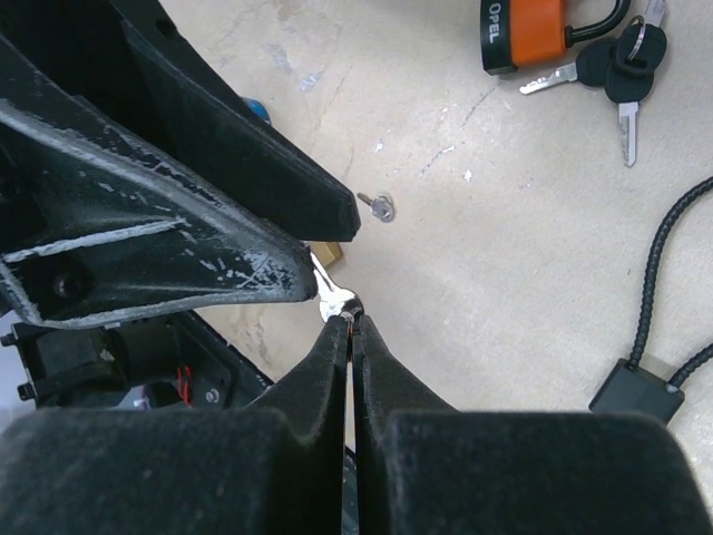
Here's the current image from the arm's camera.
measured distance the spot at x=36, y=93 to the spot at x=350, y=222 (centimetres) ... 8.1
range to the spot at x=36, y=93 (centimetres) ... 10.6
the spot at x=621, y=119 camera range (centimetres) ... 24.7
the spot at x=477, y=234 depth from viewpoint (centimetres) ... 30.4
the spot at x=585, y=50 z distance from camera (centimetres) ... 25.2
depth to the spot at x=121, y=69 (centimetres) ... 14.1
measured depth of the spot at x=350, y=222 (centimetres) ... 14.0
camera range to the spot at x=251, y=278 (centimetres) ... 11.7
